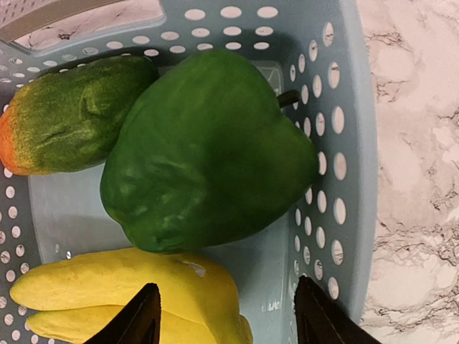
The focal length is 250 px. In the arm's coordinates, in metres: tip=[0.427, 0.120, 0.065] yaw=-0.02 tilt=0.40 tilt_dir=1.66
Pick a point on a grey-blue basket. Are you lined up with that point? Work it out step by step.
Grey-blue basket: at (305, 44)
Where the gripper would land: (229, 249)
Gap right in the image ≈ 0.035 m
Gap up in the image ≈ 0.105 m
Image right, in the arm's axes = (cos(yaw), sin(yaw)) = (cos(-0.02), sin(-0.02)) = (1.000, -0.020)
Image up, in the arm's axes = (-sin(yaw), cos(yaw)) = (0.020, 1.000)
Move = gap right × image right + gap up × image up = 0.035 × (1.000, -0.020) + 0.105 × (0.020, 1.000) = (0.037, 0.104) m
New position = tip + move = (0.427, 0.120) + (0.037, 0.104) = (0.464, 0.224) m
Length of the move = √(0.037² + 0.104²) = 0.110 m
Lined up (within 0.02 m)? 0.110 ≥ 0.02, so no
